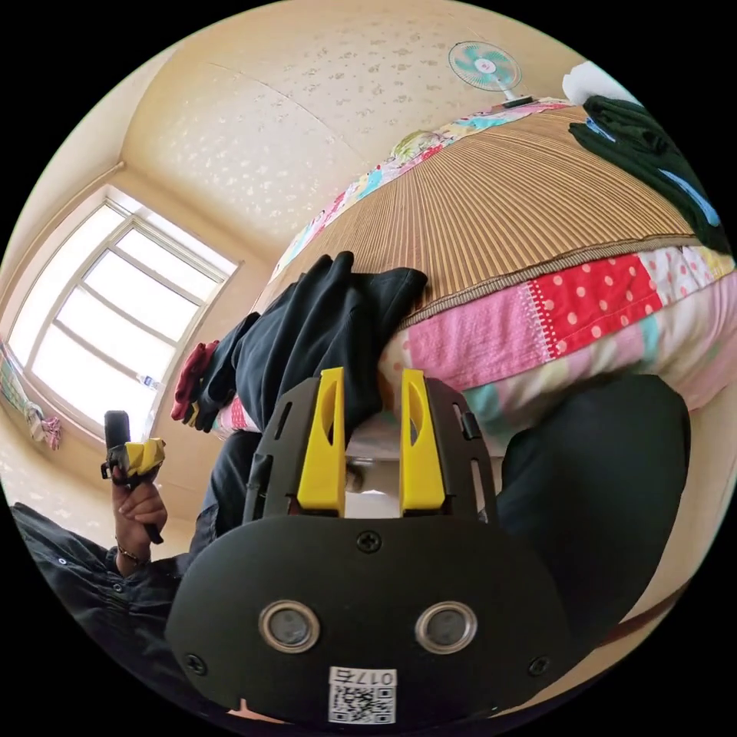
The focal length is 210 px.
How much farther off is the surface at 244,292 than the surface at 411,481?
166.8 cm
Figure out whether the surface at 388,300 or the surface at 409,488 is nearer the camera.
the surface at 409,488
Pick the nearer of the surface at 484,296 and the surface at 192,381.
the surface at 484,296
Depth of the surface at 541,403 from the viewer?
14.9 cm
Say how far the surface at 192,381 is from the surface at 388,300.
88.1 cm
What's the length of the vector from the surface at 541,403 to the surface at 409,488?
16.3 cm
